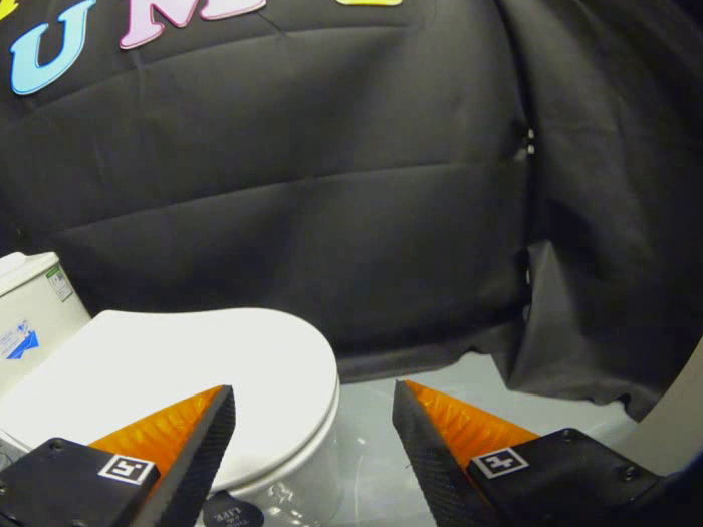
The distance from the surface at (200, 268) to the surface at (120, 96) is 53.1 cm.
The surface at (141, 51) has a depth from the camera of 45.7 cm.
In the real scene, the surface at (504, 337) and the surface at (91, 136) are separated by 148.0 cm, point to point.
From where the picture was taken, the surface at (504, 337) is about 109.0 cm away.
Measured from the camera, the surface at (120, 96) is 50.0 cm away.
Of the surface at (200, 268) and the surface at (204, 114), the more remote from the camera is the surface at (200, 268).
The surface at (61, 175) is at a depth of 54.0 cm.
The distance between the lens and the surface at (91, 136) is 52.3 cm.
